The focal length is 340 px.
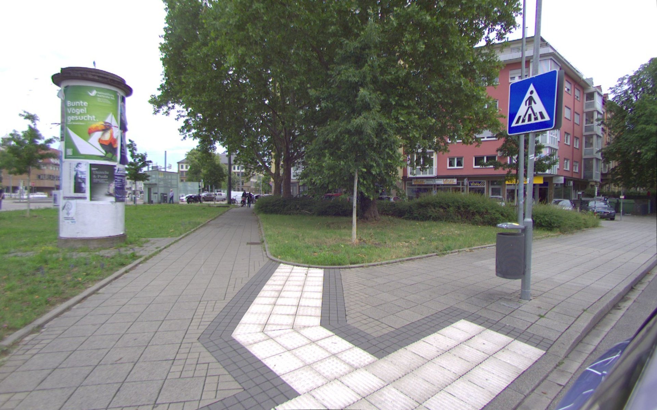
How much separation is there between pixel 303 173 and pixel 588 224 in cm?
1600

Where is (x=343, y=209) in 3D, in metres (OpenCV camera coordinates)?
(1.19, 0.48, 20.71)

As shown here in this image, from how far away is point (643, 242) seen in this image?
12278 millimetres

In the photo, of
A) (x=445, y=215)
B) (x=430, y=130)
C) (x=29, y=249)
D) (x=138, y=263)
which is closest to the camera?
(x=138, y=263)

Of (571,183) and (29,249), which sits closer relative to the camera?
(29,249)

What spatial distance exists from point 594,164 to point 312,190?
1728 inches

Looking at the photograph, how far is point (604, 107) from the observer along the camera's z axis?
43.9 m

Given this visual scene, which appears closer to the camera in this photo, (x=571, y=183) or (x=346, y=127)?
(x=346, y=127)

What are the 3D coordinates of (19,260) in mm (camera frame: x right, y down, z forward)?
(-5806, 1093, 6482)

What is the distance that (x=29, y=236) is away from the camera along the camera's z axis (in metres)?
10.7

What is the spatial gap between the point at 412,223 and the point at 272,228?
7.02 m

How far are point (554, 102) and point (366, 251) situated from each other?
177 inches

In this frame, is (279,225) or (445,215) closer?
(279,225)

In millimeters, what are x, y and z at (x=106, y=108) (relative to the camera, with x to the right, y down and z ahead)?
(-5270, -2153, 8215)

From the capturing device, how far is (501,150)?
17933mm

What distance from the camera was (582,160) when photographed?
42.1 m

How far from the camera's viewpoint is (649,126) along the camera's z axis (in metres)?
29.3

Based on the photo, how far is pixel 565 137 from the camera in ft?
124

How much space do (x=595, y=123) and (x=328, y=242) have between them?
48.2 meters

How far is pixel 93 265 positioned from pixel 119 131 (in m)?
3.91

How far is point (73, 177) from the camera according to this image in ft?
26.0

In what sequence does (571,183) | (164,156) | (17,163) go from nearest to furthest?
(17,163) < (571,183) < (164,156)

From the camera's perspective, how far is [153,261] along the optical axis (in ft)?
22.4
